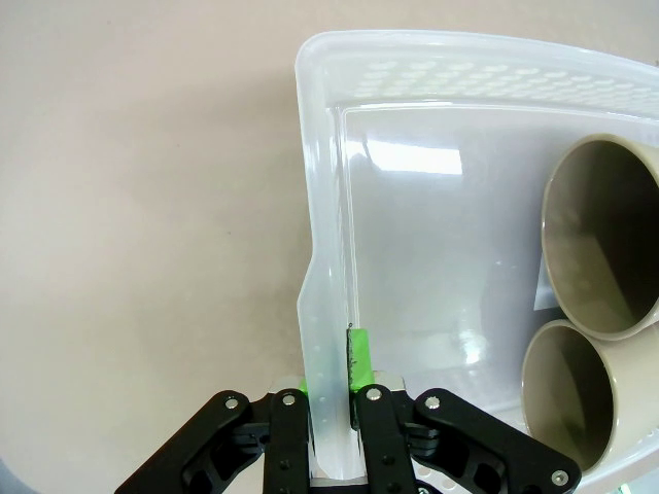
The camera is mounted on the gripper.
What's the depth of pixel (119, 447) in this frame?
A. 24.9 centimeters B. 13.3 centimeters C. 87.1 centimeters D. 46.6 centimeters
A

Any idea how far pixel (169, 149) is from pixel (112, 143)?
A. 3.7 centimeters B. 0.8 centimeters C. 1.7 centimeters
A

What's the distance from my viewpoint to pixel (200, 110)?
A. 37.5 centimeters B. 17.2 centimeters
B

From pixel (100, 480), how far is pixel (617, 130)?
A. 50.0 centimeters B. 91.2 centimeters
A

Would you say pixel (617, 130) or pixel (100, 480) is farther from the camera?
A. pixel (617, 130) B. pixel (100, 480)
B

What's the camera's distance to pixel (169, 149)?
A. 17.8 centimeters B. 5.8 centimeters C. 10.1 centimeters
A

